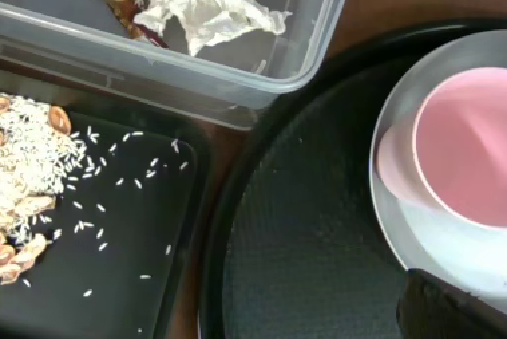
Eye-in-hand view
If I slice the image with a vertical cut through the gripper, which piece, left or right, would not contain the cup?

left

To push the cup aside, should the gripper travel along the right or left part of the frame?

right

